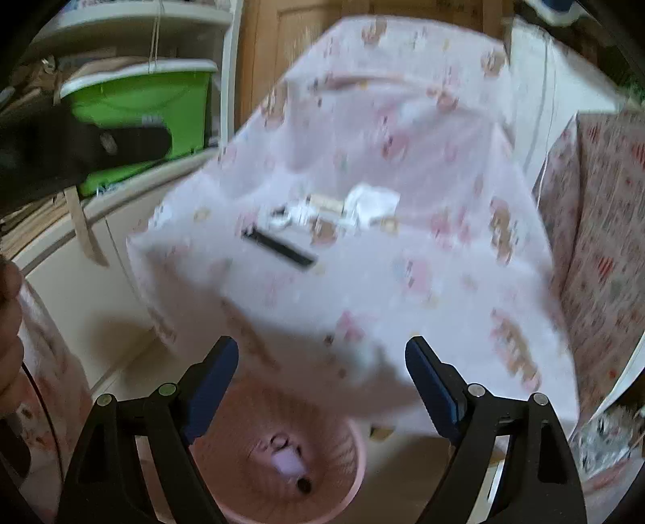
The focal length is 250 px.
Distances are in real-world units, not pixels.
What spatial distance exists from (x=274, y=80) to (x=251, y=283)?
76.4 centimetres

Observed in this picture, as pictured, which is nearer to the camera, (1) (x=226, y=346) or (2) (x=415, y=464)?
(1) (x=226, y=346)

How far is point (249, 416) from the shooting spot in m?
0.381

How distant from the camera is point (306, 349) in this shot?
0.184 meters

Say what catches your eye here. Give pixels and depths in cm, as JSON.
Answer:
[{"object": "pink perforated basket", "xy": [343, 475], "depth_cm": 28.7}]

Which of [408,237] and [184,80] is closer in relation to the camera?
[408,237]

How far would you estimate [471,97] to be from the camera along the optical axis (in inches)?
12.19

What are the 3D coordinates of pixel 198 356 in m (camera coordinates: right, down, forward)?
(-0.226, 0.154, 0.392)

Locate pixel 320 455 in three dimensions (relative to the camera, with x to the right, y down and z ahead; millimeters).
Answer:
(-4, 380, 411)

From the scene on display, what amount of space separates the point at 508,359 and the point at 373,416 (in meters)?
0.135

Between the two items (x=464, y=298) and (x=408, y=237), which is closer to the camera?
(x=464, y=298)

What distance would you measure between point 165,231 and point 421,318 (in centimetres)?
32.2

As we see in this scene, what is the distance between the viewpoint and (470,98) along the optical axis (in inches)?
12.29

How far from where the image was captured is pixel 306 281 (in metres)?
0.226

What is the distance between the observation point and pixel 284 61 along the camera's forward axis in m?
0.575

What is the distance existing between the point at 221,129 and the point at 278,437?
818mm

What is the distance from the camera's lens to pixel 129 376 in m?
0.489

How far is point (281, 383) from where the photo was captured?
250 mm
